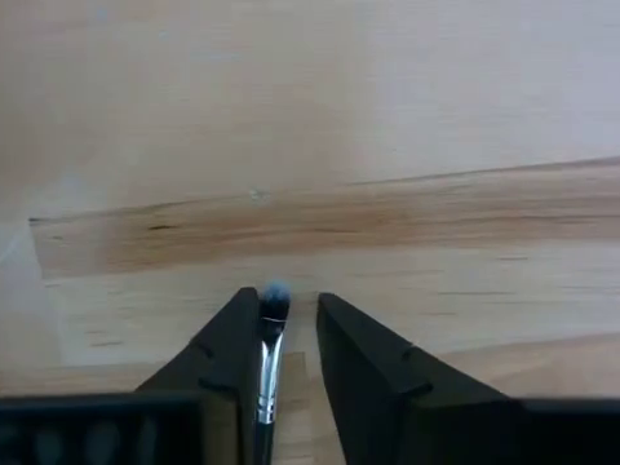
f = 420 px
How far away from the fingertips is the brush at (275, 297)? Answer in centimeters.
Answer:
0.6 cm.
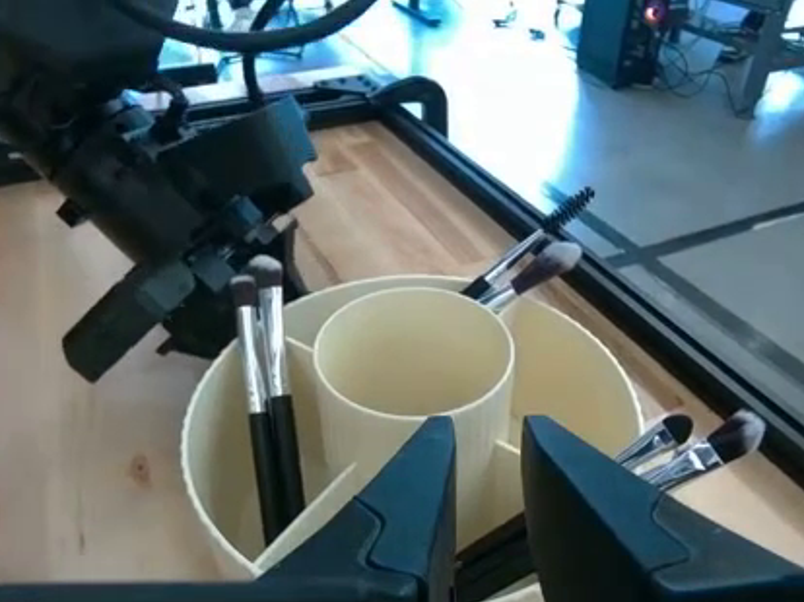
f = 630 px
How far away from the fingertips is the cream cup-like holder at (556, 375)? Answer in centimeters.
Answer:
14.1 cm.
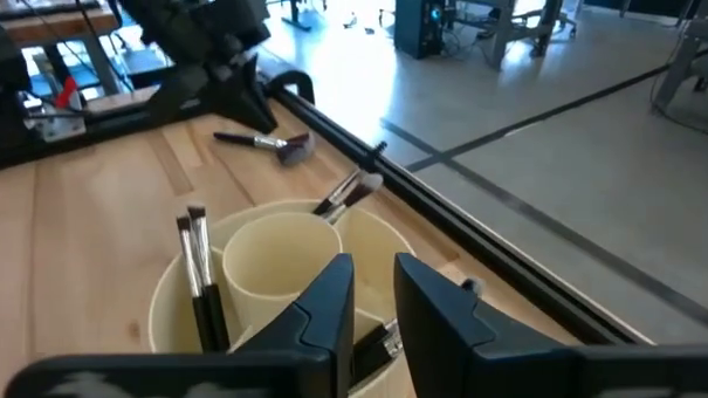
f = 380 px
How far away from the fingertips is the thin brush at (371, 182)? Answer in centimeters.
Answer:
14.4 cm.
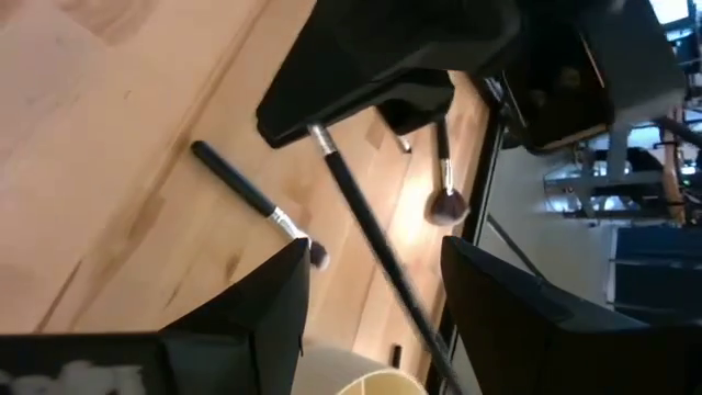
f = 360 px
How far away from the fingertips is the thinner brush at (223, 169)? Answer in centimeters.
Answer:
17.2 cm.
